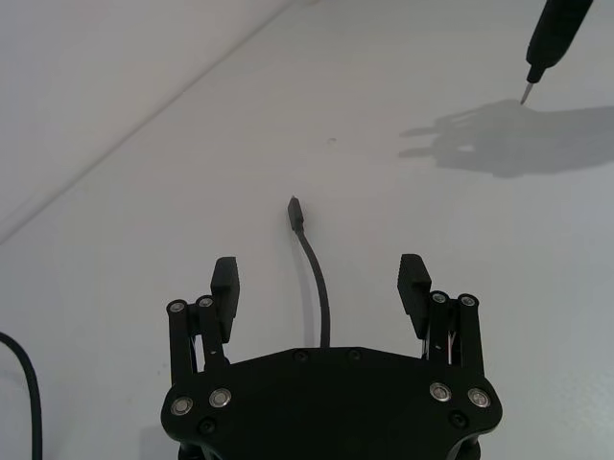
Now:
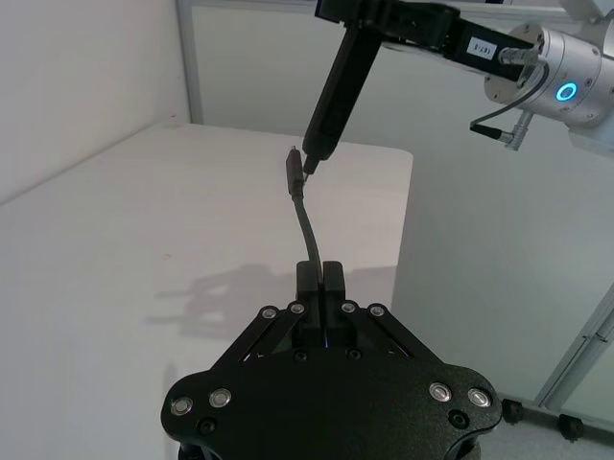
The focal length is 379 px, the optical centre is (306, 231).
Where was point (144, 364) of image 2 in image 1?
[323, 250]
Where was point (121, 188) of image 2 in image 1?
[260, 76]
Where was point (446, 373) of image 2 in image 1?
on the gripper
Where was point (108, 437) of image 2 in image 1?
[302, 324]
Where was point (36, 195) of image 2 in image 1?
[184, 97]
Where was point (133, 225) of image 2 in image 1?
[281, 110]
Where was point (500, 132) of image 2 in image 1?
out of view
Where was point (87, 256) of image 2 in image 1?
[242, 146]
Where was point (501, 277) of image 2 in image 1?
out of view
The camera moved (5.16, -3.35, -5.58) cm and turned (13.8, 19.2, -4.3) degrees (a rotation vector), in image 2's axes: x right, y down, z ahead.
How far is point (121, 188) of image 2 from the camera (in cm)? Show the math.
In image 1: (260, 76)
Lens distortion: small
With the camera's turn undone = (260, 76) rotated by (-13.8, -19.2, 4.3) degrees = (137, 158)
Shift in y = 158 - 188 = -30 px
Pixels from centre = 158 - 231 = -73 px
Depth = (focal length * move down - pixels from centre * move ahead) / shift = (379 * (-3.35) - (-73) * (-5.58)) / (-30) = (-1269.65 - 407.34) / (-30) = -1676.99 / (-30) = 55.9 cm
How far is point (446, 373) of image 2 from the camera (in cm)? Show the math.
In image 1: it moves with the camera, so can't triangulate
Depth ≈ 10.6 cm
